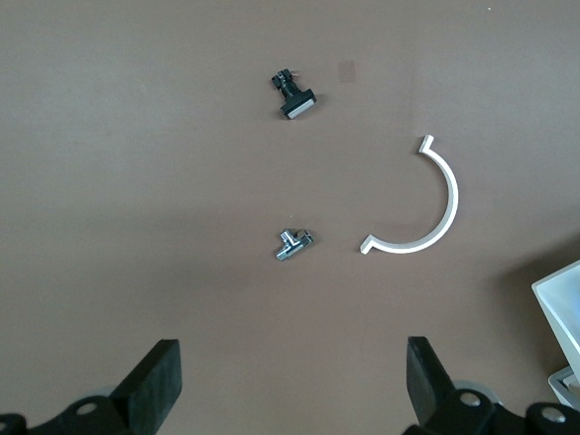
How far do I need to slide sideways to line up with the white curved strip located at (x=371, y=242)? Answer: 84 mm right
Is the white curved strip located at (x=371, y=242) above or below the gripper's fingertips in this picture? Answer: above
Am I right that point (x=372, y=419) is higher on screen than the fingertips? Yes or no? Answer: no
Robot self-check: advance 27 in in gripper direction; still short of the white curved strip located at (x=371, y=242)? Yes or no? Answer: no
